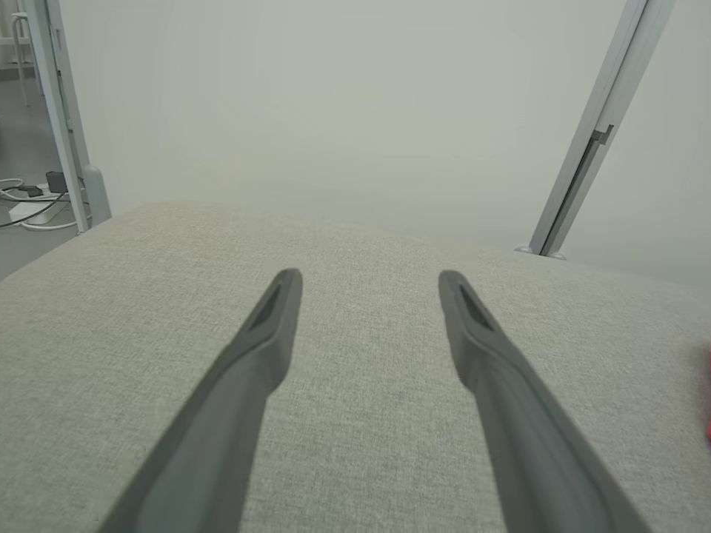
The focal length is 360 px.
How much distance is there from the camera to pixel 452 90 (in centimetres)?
62.0

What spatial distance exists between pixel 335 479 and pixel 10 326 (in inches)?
10.24

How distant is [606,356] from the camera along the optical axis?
11.12 inches

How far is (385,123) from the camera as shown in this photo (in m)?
0.673

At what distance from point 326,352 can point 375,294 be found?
0.083 meters

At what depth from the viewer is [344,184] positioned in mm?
752

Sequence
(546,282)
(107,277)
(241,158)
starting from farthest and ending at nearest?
1. (241,158)
2. (546,282)
3. (107,277)

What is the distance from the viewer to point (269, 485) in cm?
19.1

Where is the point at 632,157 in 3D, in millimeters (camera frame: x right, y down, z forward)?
(508, -201, 615)

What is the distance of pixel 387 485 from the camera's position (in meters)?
0.193

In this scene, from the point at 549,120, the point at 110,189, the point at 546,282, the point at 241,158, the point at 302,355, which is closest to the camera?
the point at 302,355

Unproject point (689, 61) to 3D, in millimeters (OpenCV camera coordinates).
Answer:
(547, -337, 522)

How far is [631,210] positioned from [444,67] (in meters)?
0.458

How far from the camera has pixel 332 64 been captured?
2.096 feet

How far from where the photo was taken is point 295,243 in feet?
1.318

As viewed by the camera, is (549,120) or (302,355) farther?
(549,120)

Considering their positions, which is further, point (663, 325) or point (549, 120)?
point (549, 120)

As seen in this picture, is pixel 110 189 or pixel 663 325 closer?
pixel 663 325

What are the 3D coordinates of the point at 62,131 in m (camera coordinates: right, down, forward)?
(-0.623, -0.288, 0.782)

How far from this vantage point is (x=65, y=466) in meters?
0.189

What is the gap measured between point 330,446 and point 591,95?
2.257 ft

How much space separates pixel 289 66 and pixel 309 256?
0.457 metres

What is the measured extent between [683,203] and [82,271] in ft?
3.054
